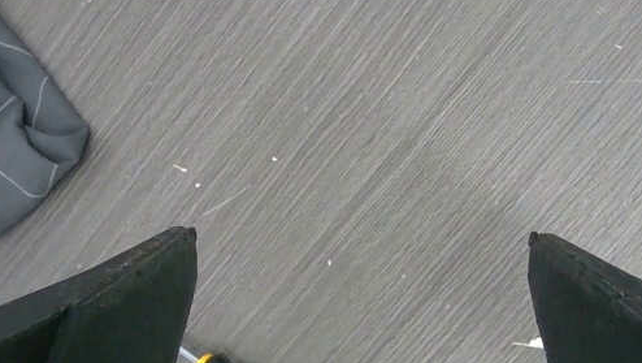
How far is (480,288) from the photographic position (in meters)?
0.308

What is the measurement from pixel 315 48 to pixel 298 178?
82 millimetres

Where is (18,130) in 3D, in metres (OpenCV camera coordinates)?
(-0.202, -0.034, 0.393)

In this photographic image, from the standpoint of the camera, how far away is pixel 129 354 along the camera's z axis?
0.366 ft

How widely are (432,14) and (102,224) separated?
258 mm

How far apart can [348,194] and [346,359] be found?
0.097m

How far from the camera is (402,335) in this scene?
0.321 meters

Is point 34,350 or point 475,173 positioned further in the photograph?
point 475,173

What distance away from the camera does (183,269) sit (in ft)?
0.469

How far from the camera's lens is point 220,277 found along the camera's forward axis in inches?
14.26

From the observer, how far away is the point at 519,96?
1.008 feet

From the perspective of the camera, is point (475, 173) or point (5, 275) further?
point (5, 275)

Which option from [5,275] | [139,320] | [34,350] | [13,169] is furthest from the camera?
[5,275]

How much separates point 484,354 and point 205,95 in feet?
0.771

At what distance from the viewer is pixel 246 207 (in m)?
0.360

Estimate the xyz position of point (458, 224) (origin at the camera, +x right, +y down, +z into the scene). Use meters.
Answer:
(0.078, 0.024, 0.314)

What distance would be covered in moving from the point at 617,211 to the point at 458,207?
3.34 inches

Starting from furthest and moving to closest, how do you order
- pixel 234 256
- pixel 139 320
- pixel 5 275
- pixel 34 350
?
pixel 5 275
pixel 234 256
pixel 139 320
pixel 34 350

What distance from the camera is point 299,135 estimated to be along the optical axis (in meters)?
0.351

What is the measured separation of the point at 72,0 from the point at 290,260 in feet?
0.821

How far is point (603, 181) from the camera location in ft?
0.950

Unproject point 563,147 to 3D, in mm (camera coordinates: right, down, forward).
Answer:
(133, -19, 297)

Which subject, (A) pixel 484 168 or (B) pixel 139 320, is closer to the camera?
(B) pixel 139 320
